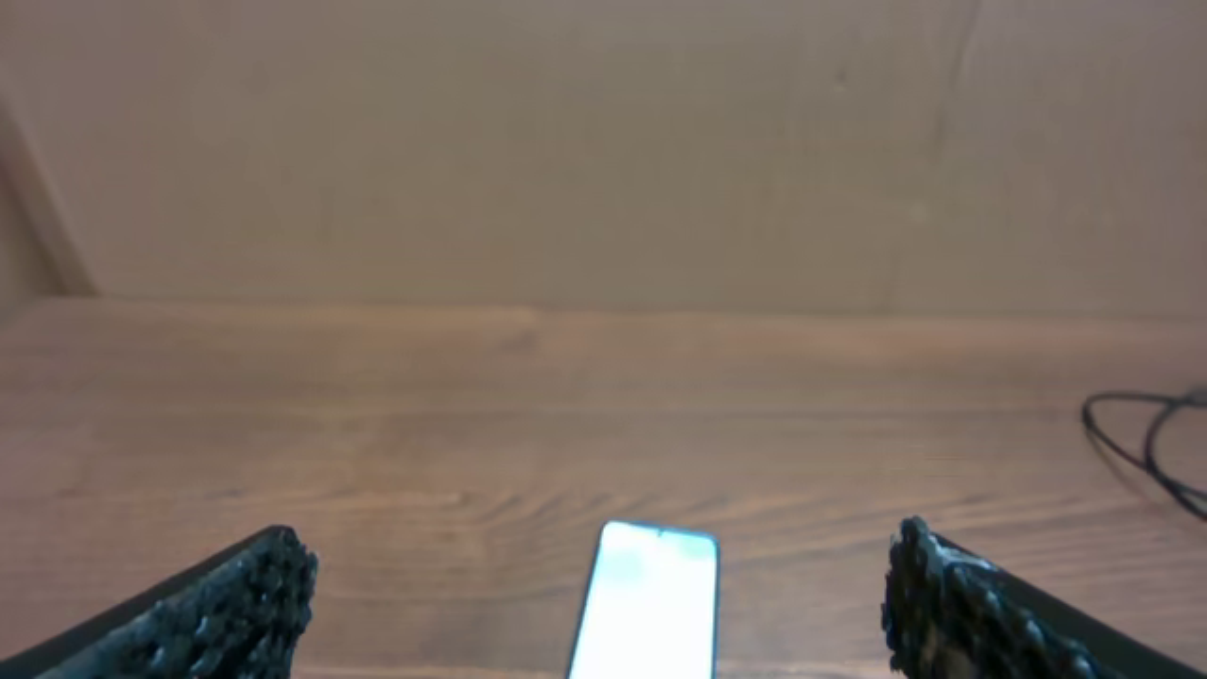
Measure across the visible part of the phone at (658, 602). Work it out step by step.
True size ~ 7.5 cm
Edges: (585, 599), (715, 605)
Apparent size = sqrt((715 - 585)**2 + (605 - 599)**2) = 130 px
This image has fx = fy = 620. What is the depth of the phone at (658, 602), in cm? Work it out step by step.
Distance = focal length * true size / apparent size = 620 * 7.5 / 130 = 35.8 cm
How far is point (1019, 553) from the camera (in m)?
0.395
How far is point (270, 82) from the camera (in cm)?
51.7
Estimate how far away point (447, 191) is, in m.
0.571
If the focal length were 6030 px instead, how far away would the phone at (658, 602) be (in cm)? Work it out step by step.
Distance = focal length * true size / apparent size = 6030 * 7.5 / 130 = 347.9 cm
